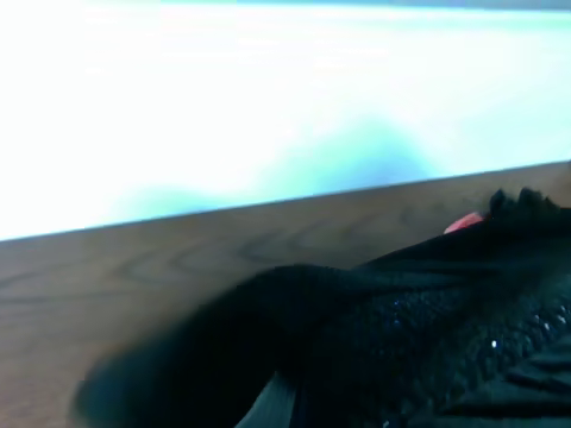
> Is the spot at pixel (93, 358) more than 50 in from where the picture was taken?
No
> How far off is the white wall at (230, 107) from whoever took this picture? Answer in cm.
57.8 cm, roughly.
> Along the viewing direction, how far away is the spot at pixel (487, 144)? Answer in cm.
81.8 cm, roughly.
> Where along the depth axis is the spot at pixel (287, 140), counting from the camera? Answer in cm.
Close to 65.7 cm.
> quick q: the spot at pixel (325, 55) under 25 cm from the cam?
No
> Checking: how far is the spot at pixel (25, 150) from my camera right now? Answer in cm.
That's 54.8 cm.
